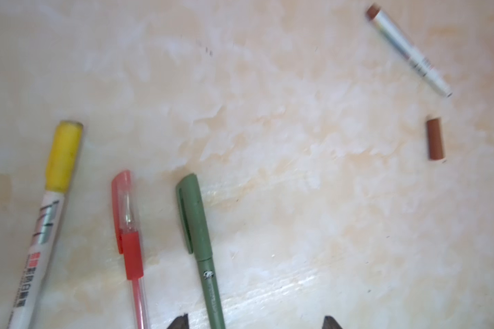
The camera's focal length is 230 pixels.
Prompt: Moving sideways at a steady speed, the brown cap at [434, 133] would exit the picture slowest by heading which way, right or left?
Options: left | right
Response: left

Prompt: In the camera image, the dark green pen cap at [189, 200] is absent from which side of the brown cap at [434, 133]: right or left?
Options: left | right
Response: right

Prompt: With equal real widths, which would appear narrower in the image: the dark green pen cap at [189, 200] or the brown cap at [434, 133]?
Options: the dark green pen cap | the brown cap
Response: the brown cap

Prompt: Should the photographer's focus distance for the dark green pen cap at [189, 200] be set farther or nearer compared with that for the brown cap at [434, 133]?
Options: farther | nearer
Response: nearer

